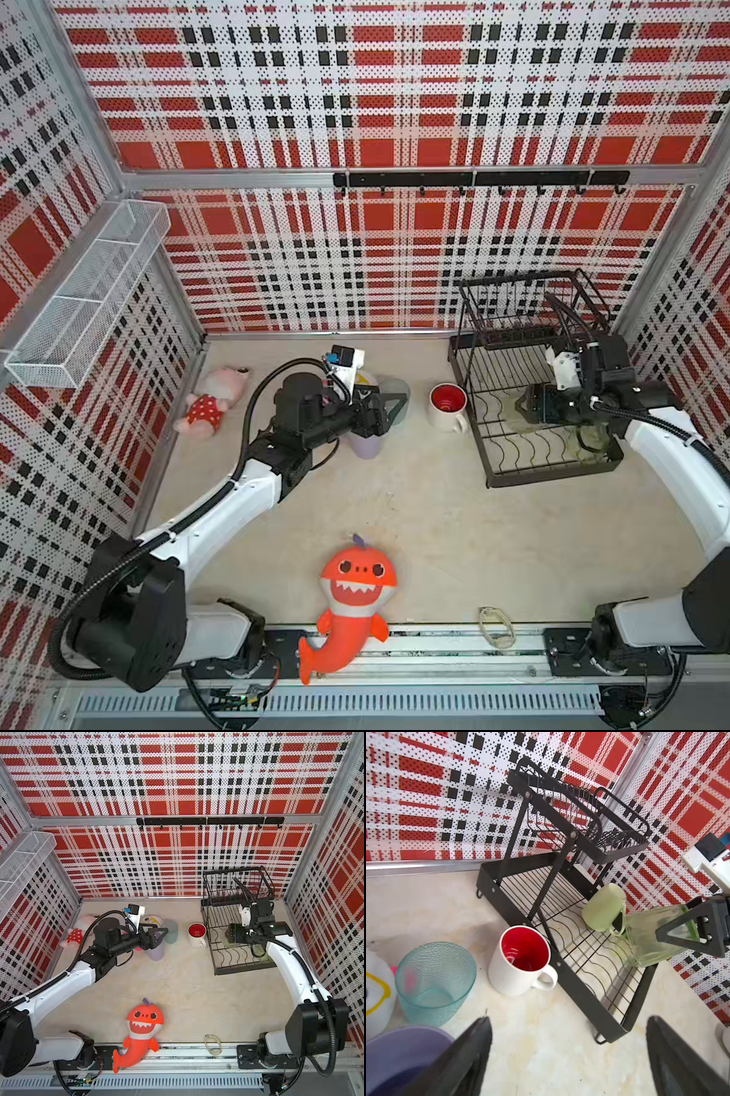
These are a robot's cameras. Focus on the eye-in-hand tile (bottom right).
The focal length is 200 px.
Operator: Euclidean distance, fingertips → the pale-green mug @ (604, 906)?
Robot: about 0.423 m
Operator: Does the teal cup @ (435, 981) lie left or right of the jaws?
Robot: left
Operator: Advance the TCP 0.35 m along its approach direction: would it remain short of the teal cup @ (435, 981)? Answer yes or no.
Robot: no
